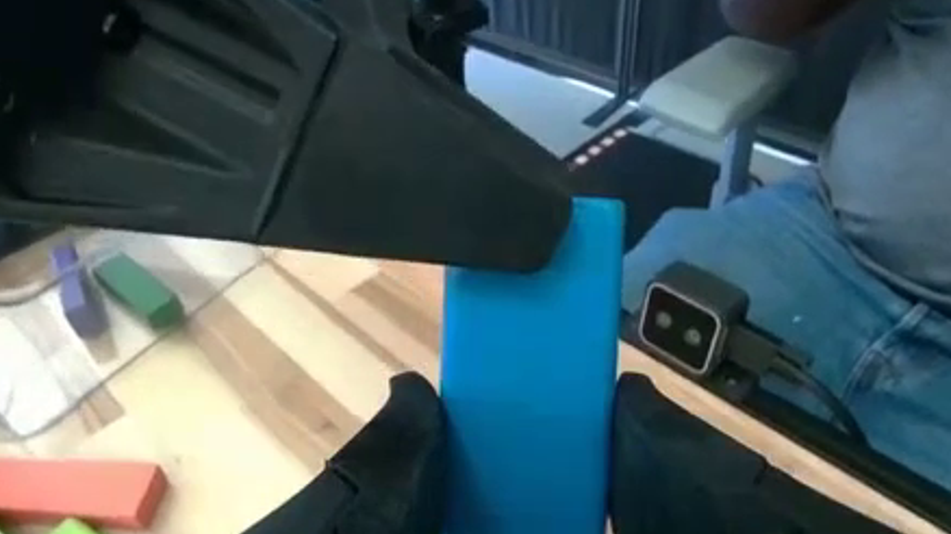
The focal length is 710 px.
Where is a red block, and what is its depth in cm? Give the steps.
Location: (35, 491)
Edges: (67, 518), (71, 461)
Apparent size = sqrt((71 - 67)**2 + (518 - 461)**2) = 57 px
Actual size ~ 2.9 cm
Depth = focal length * actual size / apparent size = 710 * 2.9 / 57 = 36.1 cm
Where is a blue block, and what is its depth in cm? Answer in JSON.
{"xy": [530, 326], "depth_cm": 9.4}
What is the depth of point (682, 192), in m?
1.825
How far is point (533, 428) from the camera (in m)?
0.093
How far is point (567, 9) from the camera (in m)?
2.240
